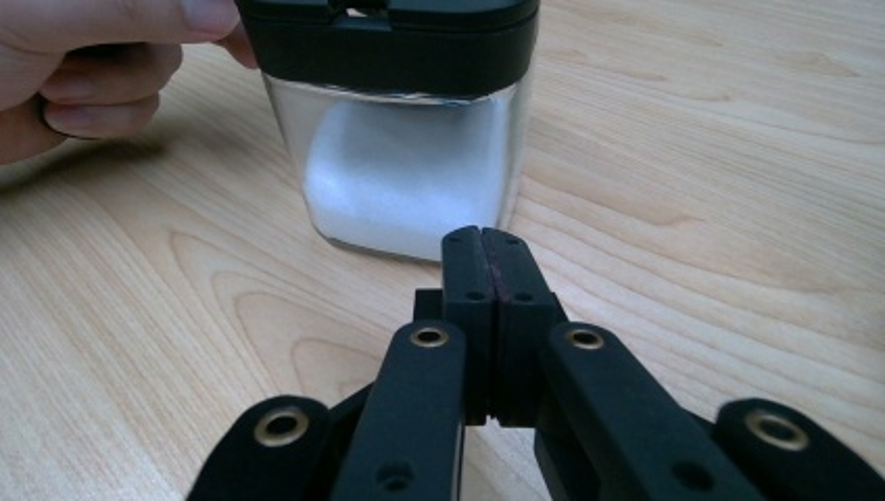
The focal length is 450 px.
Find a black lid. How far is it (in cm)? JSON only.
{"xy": [443, 46], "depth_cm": 9.9}
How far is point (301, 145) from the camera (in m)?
0.129
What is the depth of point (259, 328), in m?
0.142
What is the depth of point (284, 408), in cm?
6.2
